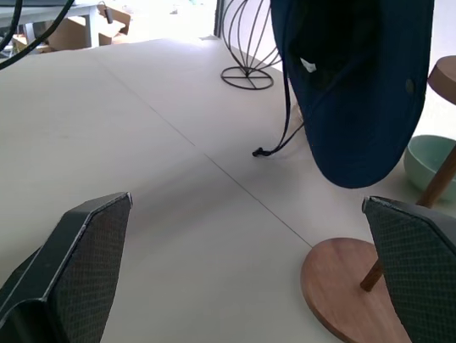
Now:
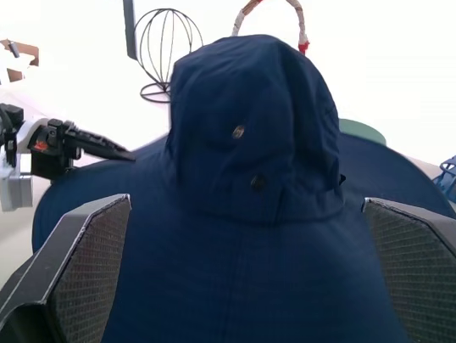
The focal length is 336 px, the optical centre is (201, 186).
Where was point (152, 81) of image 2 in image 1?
[236, 64]
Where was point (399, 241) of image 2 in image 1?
on the gripper
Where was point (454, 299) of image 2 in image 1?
on the gripper
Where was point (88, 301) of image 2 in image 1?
on the gripper
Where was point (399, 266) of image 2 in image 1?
on the gripper
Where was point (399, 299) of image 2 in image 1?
on the gripper
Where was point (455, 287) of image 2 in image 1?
on the gripper
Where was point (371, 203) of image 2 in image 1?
on the gripper
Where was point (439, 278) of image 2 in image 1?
on the gripper
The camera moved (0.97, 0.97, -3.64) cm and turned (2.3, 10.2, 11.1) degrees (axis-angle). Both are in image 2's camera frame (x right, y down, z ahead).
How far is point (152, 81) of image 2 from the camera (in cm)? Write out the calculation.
In image 1: (236, 64)
Lens distortion: small
Corrected for the turn = (236, 64) rotated by (-2.3, -10.2, -11.1) degrees = (154, 80)
Shift in x = 154 − 152 = 2 px, too small to triangulate
Depth ≈ 86.7 cm
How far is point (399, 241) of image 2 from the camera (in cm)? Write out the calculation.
In image 1: it moves with the camera, so can't triangulate
Depth ≈ 8.5 cm
